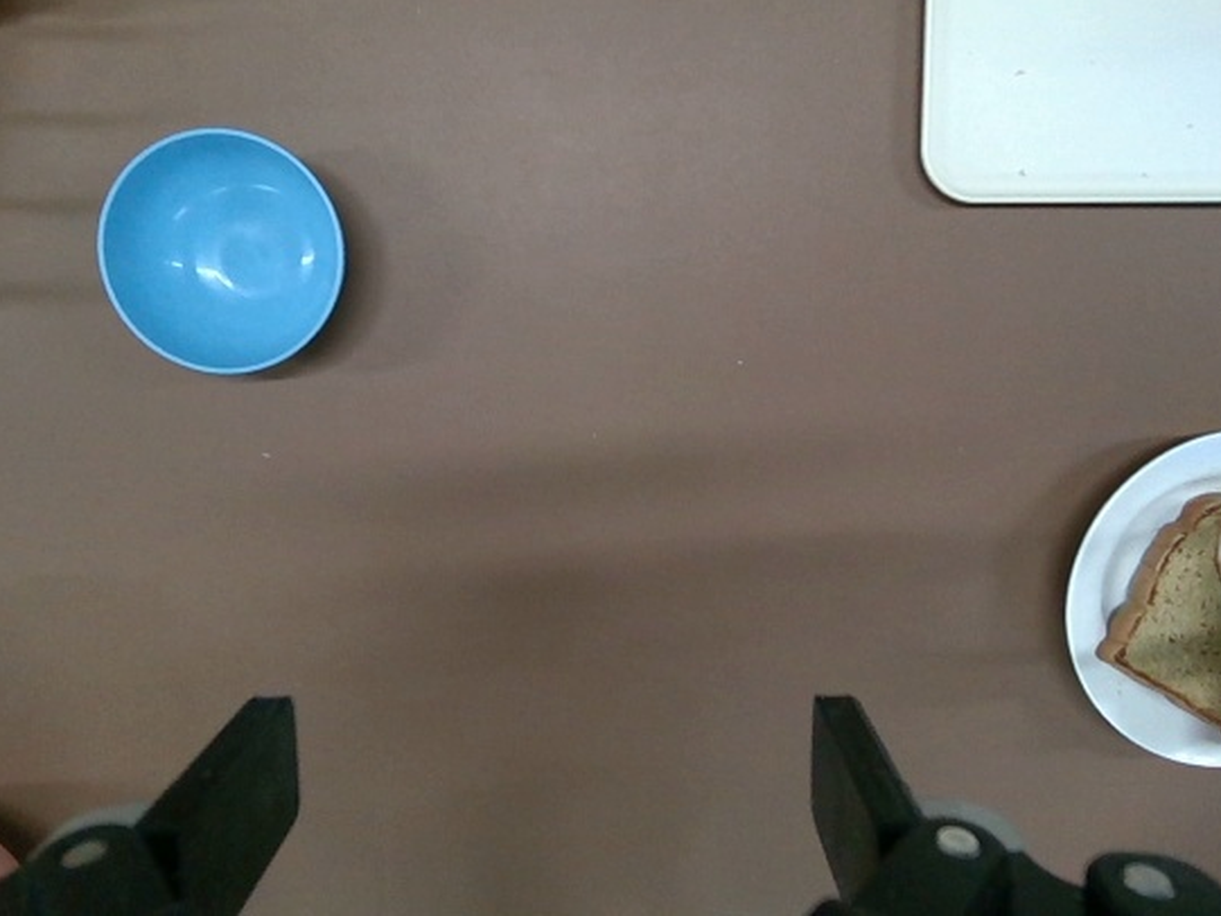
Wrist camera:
Question: Give your best guess for how wide the glossy blue bowl at (222, 238) is.
1. 133 millimeters 2. 73 millimeters 3. 241 millimeters 4. 40 millimeters
Answer: 1

Question: At what distance from the camera does the glossy blue bowl at (222, 238) appear?
1. 895 millimeters 2. 516 millimeters 3. 297 millimeters 4. 171 millimeters
Answer: 2

